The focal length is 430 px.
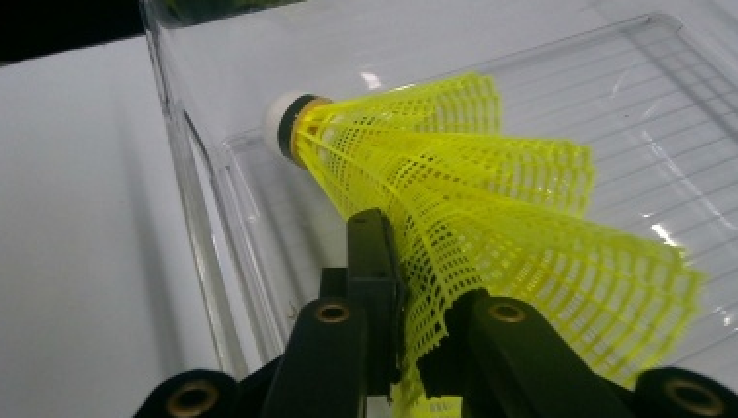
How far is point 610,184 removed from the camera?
0.19 meters

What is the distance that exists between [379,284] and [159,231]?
125 millimetres

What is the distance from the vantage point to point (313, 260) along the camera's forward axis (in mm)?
164

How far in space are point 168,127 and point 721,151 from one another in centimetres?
25.3

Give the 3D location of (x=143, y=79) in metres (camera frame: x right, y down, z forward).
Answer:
(-0.111, -0.064, 0.205)

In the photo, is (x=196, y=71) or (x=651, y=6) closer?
(x=196, y=71)

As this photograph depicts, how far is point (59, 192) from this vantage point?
174 millimetres

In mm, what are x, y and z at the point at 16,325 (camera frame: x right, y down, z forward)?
(-127, 42, 147)

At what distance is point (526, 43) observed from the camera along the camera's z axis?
0.744ft

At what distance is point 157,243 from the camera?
165mm

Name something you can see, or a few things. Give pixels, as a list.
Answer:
- yellow plastic shuttlecock (489,196)
- clear plastic tray (186,149)

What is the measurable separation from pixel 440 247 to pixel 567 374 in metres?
0.04

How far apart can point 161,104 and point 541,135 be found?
17.8 centimetres

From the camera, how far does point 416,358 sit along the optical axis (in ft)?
0.25

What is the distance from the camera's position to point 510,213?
0.397 ft

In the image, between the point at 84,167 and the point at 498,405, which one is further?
the point at 84,167

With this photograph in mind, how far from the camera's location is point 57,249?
16.2 cm

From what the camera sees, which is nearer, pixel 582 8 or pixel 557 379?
pixel 557 379
